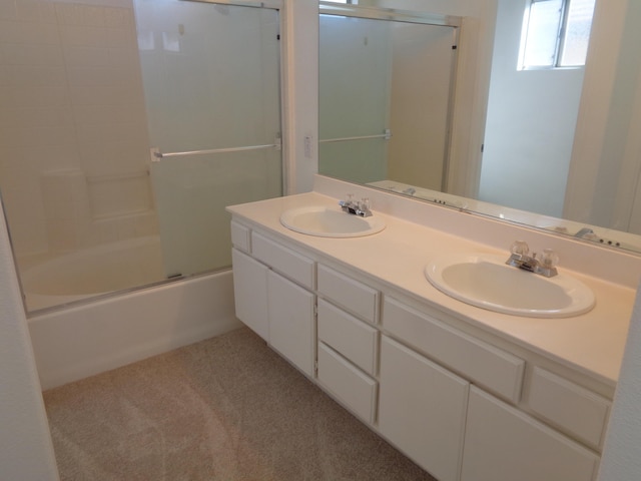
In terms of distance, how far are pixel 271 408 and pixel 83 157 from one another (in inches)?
74.5

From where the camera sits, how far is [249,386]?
2271 mm

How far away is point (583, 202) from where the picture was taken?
1.58 meters

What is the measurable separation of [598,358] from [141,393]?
1911mm

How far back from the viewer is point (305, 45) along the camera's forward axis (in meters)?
2.53

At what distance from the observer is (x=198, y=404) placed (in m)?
2.15

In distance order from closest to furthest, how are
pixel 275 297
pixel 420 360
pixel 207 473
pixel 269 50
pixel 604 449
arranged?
pixel 604 449 < pixel 420 360 < pixel 207 473 < pixel 275 297 < pixel 269 50

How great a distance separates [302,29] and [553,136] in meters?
1.46

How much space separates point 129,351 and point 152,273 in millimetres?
434

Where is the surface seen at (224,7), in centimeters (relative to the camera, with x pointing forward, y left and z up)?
(247, 49, 119)

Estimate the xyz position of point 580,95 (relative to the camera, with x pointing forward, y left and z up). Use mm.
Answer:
(1507, -813, 453)

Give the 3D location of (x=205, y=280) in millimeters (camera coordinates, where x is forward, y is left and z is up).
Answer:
(2650, 631, -218)

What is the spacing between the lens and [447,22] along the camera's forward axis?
6.37ft

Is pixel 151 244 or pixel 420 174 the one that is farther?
pixel 151 244

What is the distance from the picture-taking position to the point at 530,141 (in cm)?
167

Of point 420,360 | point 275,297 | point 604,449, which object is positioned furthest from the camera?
point 275,297

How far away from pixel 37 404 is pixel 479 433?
1.06 meters

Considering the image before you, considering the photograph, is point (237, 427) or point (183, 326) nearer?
point (237, 427)

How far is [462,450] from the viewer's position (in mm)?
1375

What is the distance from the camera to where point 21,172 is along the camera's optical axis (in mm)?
2816

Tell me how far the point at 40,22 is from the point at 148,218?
120cm

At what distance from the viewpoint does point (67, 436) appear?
6.44ft

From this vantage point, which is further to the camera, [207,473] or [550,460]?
[207,473]
